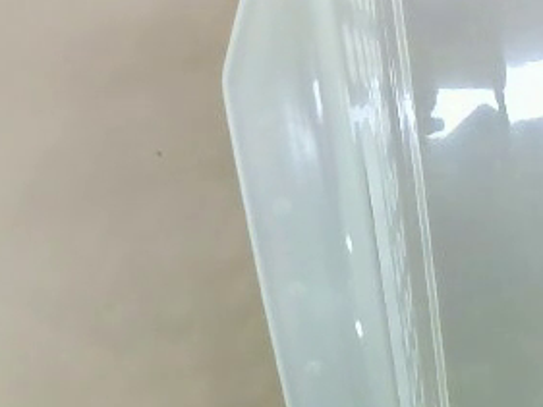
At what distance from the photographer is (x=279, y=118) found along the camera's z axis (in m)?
0.074

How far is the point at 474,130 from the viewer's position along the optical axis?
145mm

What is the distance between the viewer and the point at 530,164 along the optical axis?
0.143 meters

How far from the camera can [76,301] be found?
0.580 feet

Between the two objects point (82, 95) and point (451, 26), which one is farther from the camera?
point (82, 95)

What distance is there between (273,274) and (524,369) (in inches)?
3.92

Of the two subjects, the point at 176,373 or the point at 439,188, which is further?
the point at 176,373

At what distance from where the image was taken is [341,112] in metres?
0.076

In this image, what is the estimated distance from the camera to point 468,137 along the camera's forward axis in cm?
14.6

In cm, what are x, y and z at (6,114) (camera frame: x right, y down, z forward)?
(-6.8, -2.4, 17.0)

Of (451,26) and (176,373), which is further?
(176,373)

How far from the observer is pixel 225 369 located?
17.2cm

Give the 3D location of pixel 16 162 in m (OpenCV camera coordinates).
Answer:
(-0.065, -0.012, 0.172)

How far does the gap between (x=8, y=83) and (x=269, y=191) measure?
0.119 metres

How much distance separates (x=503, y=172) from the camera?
14.5 centimetres

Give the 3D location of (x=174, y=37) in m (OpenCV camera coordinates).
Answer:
(-0.023, -0.038, 0.158)

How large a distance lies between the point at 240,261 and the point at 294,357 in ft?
0.286

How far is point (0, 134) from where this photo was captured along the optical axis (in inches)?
6.77

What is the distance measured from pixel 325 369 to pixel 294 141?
26mm
